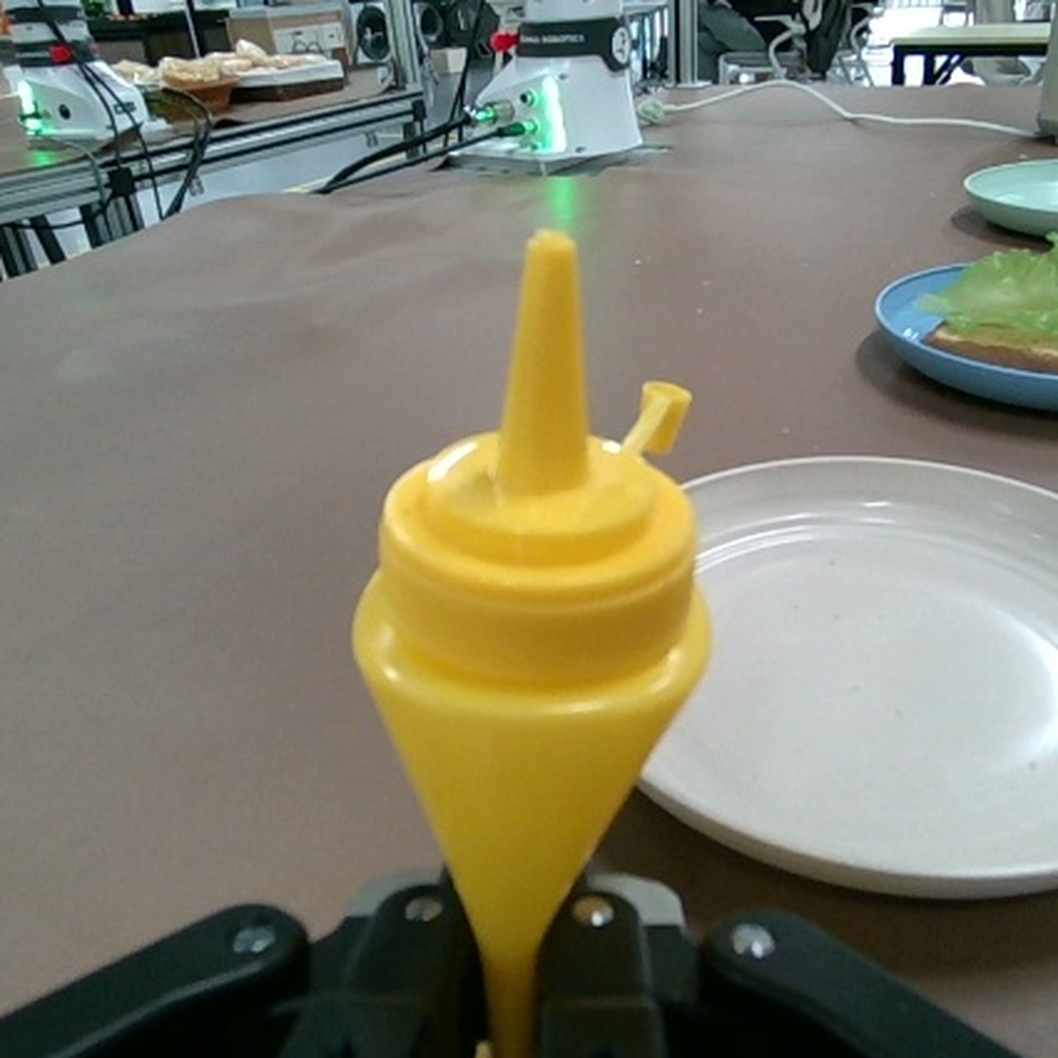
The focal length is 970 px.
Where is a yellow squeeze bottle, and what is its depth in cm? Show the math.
Position in the image: (529, 621)
Edge pixels: (367, 590), (670, 717)
Size in the image = sqrt((670 - 367)**2 + (717 - 590)**2) = 329 px
True size ~ 3.9 cm
Distance = focal length * true size / size in the image = 970 * 3.9 / 329 = 11.5 cm
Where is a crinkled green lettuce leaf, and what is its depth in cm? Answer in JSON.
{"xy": [1054, 292], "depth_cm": 49.5}
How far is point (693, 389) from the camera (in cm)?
50.6
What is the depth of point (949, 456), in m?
0.43
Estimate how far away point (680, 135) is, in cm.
119.5
